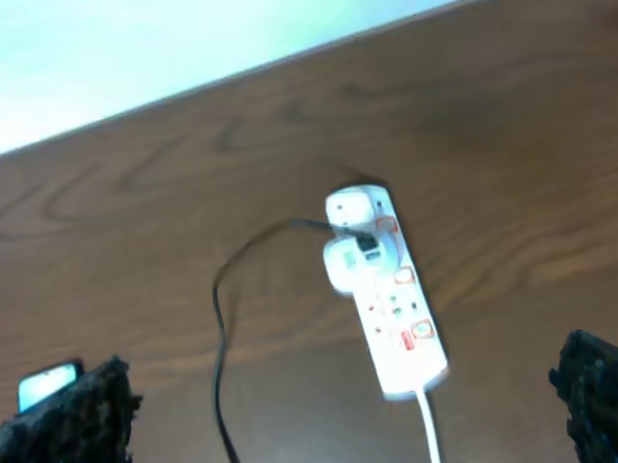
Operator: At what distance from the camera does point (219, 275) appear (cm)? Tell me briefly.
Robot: Point (219, 275) has a depth from the camera of 48.2 cm.
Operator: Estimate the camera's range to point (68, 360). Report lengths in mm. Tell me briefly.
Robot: From the lens, point (68, 360) is about 491 mm away.
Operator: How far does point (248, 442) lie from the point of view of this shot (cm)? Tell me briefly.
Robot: Point (248, 442) has a depth from the camera of 42.6 cm.
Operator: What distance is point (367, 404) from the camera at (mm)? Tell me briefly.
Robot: The distance from the camera to point (367, 404) is 412 mm.
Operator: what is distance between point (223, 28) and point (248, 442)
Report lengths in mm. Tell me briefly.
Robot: As the crow flies, point (223, 28) to point (248, 442) is 447 mm.
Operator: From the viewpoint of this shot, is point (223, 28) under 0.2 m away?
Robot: No.
